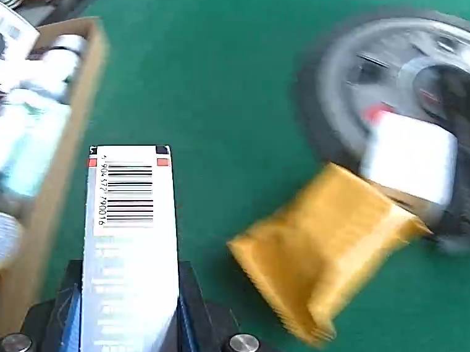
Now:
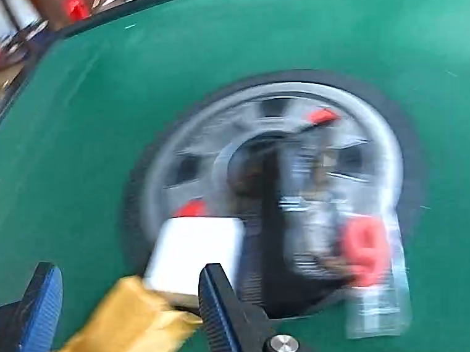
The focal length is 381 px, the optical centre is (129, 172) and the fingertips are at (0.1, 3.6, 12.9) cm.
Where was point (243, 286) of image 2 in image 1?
[461, 200]
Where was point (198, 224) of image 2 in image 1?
[414, 127]
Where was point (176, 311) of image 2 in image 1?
[404, 210]
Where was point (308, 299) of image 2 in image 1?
out of view
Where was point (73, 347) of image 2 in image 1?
[264, 237]
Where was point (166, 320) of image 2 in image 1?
[398, 219]
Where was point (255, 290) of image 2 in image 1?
out of view
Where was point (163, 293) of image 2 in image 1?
[383, 188]
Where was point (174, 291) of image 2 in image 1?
[395, 188]
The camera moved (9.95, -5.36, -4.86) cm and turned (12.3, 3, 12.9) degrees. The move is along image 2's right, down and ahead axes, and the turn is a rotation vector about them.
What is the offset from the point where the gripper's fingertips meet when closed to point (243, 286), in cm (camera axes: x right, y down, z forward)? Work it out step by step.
In image 1: (461, 200)
Lens distortion: too large to triangulate
Estimated depth ≈ 19.1 cm
Right of the camera ≈ 6.1 cm
Down from the camera ≈ 6.1 cm
Offset = (right, down, depth) - fingertips = (6.1, 6.1, 19.1) - (0.1, 3.6, 12.9) = (6.0, 2.5, 6.2) cm
Between the fingers? no
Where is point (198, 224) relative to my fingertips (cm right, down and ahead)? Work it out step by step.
In image 1: (414, 127)
Lens distortion: too large to triangulate
Estimated depth ≈ 22.9 cm
Right of the camera ≈ 4.3 cm
Down from the camera ≈ 3.2 cm
Offset = (right, down, depth) - fingertips = (4.3, 3.2, 22.9) - (0.1, 3.6, 12.9) = (4.2, -0.4, 10.0) cm
Between the fingers? no
